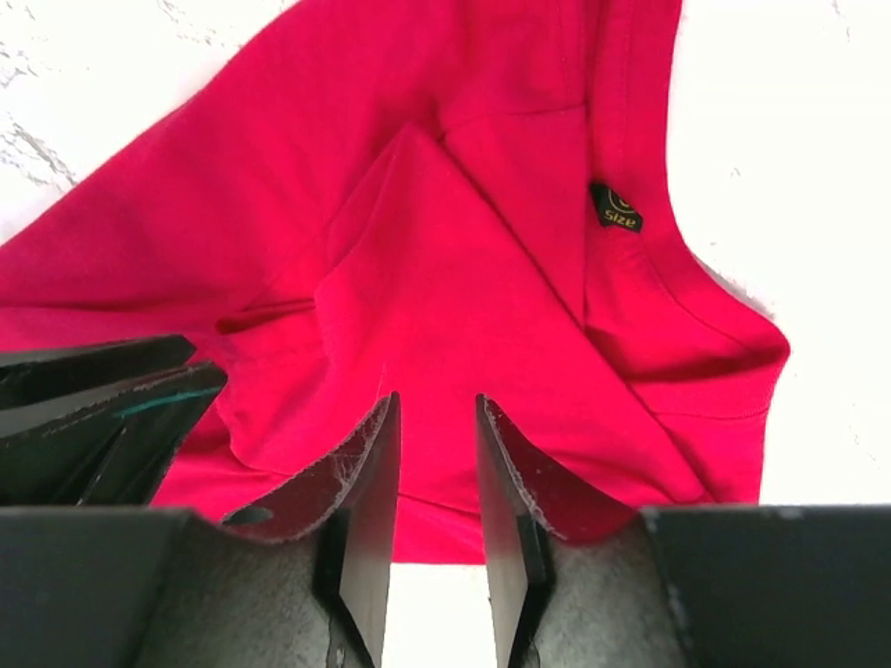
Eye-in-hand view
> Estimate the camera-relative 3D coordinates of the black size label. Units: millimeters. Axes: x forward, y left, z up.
185, -58, 42
